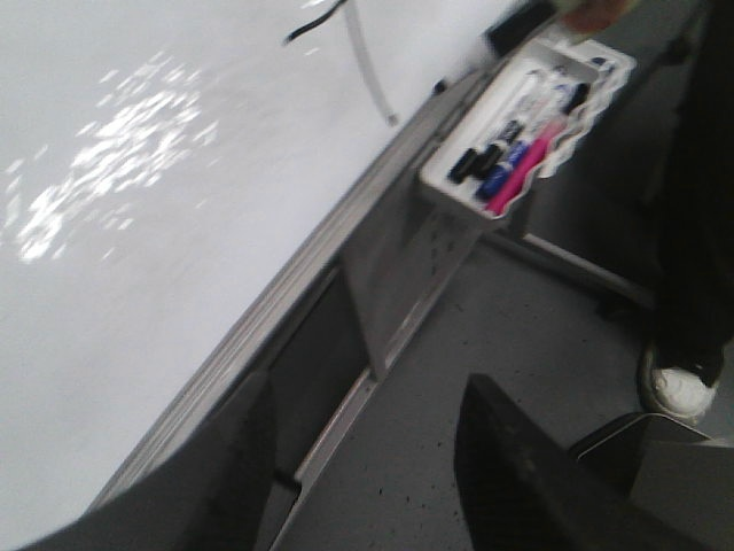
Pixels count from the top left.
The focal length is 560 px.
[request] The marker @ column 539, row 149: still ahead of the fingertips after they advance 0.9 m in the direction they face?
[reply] Nope
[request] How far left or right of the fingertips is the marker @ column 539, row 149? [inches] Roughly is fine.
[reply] 6 in right, roughly.
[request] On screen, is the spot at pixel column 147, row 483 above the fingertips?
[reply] Nope.
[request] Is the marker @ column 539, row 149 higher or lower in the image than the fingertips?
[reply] The marker @ column 539, row 149 is higher in the image.
